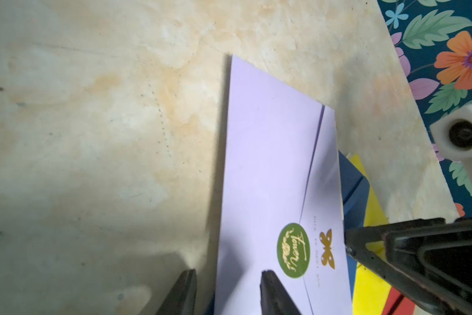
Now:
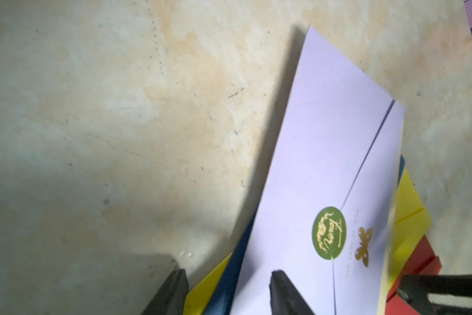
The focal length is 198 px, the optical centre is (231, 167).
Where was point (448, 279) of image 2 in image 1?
moved
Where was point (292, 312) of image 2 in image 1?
on the gripper
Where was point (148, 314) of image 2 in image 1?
on the gripper
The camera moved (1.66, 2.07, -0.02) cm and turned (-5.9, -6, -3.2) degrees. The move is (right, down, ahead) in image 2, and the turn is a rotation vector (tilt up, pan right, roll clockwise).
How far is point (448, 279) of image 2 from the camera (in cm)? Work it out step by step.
Match in image 1: it moved, so can't triangulate
Estimated depth ≈ 11.6 cm
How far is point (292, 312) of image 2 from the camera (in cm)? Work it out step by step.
Match in image 1: it moves with the camera, so can't triangulate
Estimated depth ≈ 6.8 cm
